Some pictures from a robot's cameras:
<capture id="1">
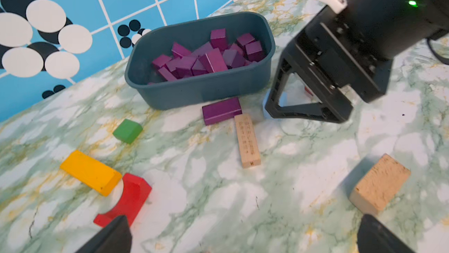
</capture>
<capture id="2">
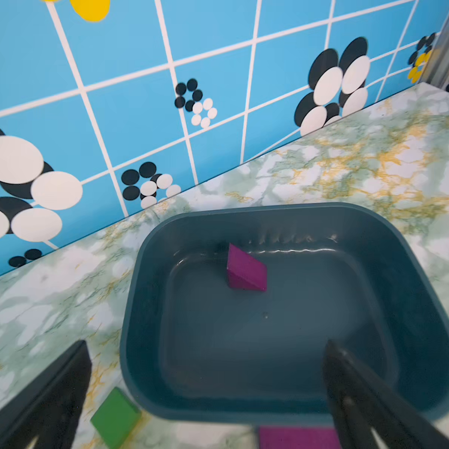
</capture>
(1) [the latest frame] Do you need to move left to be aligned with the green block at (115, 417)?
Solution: Yep.
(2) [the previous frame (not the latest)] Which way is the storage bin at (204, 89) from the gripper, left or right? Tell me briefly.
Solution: Easy: left.
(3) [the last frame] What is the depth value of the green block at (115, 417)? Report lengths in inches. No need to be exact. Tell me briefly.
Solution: Approximately 8in.
